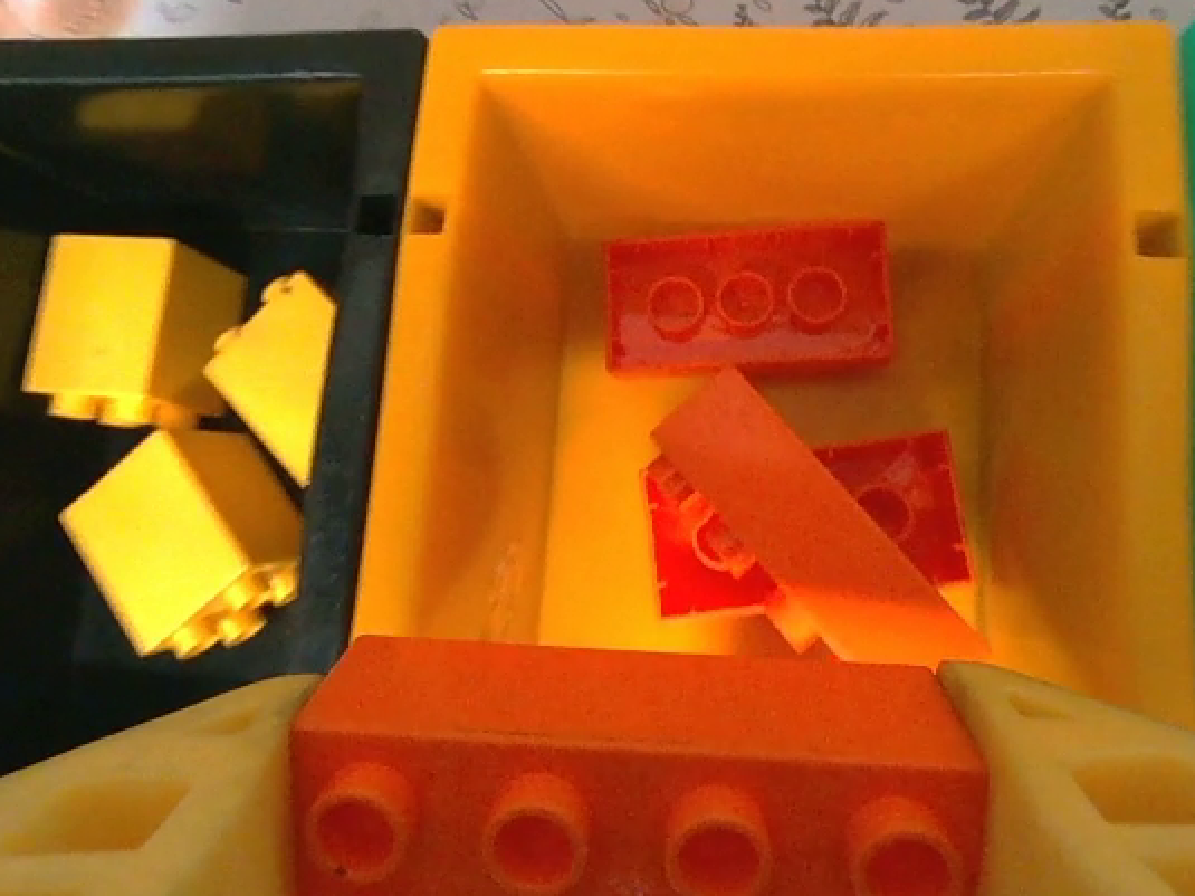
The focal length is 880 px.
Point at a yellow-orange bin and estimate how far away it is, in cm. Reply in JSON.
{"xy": [479, 410], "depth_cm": 15.4}
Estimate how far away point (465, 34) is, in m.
0.147
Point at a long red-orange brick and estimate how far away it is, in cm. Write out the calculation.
Position in the image: (619, 742)
Endpoints: (291, 779), (986, 779)
Span in pixels = 986 - 291 = 695 px
True span ≈ 5.7 cm
Distance from the camera = focal length × true span / span in pixels = 880 × 5.7 / 695 = 7.2 cm
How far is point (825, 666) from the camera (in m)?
0.084
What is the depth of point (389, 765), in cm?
7.2
